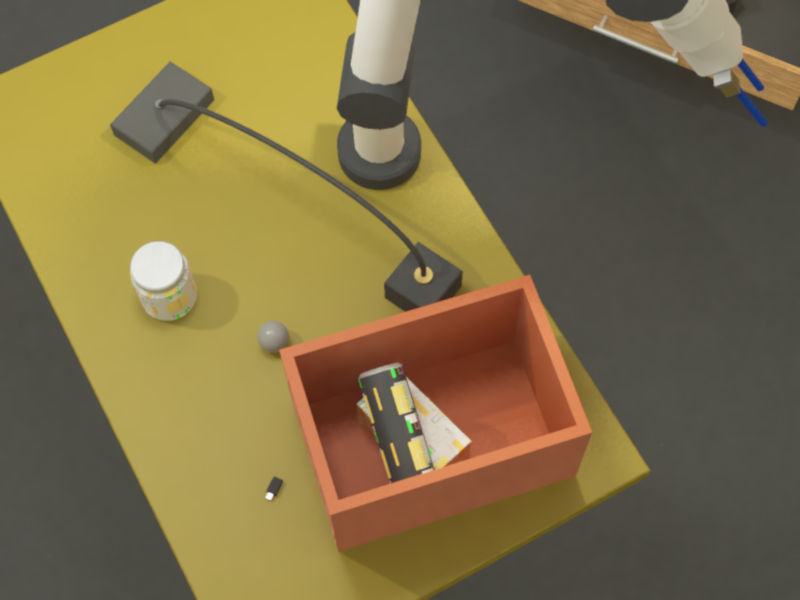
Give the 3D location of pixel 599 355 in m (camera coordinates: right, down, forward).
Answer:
(0.367, 0.102, 2.588)

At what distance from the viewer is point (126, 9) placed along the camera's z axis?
290.3 cm

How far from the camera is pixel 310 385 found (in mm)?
1682

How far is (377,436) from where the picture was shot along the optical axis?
1.597 meters

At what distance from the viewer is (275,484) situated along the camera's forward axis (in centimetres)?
169.3

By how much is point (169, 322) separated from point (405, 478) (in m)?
0.403

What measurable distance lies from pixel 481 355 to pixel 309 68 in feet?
1.579

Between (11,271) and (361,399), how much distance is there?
46.05 inches

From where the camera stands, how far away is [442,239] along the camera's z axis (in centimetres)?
182.9

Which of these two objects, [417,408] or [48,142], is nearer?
[417,408]

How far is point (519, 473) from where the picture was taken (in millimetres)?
1605

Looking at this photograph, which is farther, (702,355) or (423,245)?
(702,355)

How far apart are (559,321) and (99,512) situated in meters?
0.901

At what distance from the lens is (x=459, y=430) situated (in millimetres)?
1643

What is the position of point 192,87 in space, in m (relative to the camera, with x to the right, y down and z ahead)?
(-0.278, -0.285, 1.887)

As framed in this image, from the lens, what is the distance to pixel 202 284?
1807 mm

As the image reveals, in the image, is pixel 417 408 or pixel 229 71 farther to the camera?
pixel 229 71

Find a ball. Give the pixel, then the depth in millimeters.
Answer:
(273, 336), 1736 millimeters
